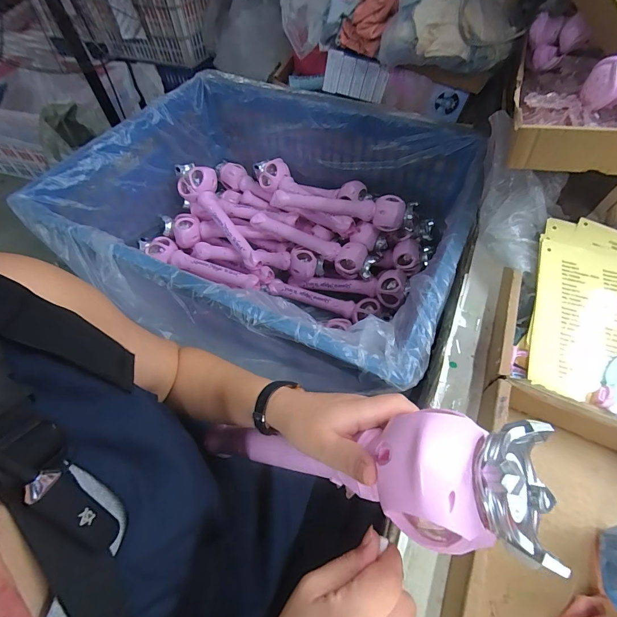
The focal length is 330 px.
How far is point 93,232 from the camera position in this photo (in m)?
0.575

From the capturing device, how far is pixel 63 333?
0.665 ft

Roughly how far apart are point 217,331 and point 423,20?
0.679 m

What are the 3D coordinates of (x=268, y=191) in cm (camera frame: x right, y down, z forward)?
(-12.3, -35.9, 100.3)

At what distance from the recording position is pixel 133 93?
5.741 feet

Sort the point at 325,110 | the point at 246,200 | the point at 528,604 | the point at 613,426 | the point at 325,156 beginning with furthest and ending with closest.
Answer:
the point at 246,200
the point at 325,156
the point at 325,110
the point at 613,426
the point at 528,604

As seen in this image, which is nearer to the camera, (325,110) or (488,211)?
(488,211)

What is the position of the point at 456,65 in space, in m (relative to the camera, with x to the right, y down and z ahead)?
(0.290, -0.476, 0.641)

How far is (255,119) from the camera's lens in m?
0.908

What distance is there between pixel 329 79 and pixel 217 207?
1.388ft

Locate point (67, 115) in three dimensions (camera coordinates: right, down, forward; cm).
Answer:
(-87.6, -70.1, 117.5)

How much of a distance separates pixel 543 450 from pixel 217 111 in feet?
3.456

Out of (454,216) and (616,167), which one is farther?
(454,216)

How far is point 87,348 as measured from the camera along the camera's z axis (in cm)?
21.7

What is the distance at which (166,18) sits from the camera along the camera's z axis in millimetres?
1387

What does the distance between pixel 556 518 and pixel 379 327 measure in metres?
0.272

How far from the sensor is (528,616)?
0.314 m

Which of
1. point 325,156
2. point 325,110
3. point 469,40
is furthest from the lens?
point 325,156

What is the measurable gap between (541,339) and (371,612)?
0.359 meters

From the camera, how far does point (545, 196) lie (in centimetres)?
49.2

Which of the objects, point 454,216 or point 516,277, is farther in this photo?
point 454,216

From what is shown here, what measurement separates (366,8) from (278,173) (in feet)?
1.363

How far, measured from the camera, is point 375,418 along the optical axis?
0.273 metres
